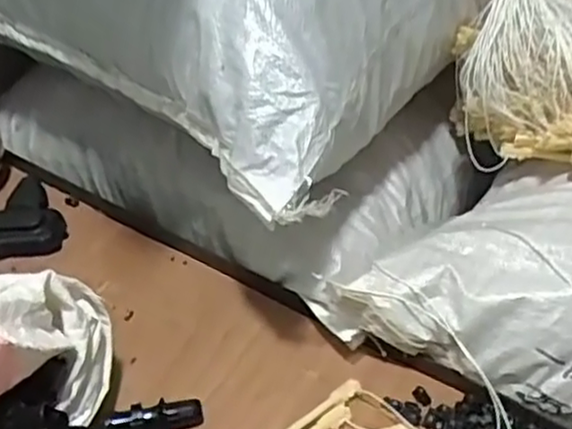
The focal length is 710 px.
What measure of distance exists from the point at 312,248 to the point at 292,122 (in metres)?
0.157

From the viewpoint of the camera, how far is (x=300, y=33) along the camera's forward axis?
46.8 cm

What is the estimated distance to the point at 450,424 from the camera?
48.4 centimetres

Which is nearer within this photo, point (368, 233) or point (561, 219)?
point (561, 219)

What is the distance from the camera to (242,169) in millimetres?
466

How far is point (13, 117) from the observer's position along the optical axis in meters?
0.841

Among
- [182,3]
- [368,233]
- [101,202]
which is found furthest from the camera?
[101,202]

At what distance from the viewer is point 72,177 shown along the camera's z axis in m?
0.764

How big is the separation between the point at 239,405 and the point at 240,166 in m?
0.178

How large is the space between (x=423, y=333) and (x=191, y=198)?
25.7 centimetres

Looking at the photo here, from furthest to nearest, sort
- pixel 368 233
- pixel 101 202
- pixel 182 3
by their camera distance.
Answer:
pixel 101 202 > pixel 368 233 > pixel 182 3

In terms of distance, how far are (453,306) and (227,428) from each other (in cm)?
18.3

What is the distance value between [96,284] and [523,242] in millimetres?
362

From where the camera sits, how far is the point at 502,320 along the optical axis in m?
0.493

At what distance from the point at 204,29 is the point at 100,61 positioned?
0.150 meters

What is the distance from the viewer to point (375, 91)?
535mm

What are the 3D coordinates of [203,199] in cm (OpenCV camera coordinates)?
(-7.4, -1.3, 64.2)

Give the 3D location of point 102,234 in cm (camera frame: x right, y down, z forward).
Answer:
(-17.3, 1.9, 67.5)

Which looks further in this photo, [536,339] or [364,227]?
[364,227]

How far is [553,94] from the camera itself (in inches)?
22.28

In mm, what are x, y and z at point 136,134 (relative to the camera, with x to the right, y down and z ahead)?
(-145, -78, 696)

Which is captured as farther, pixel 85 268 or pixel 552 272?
pixel 85 268

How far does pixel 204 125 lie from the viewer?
50.3 centimetres
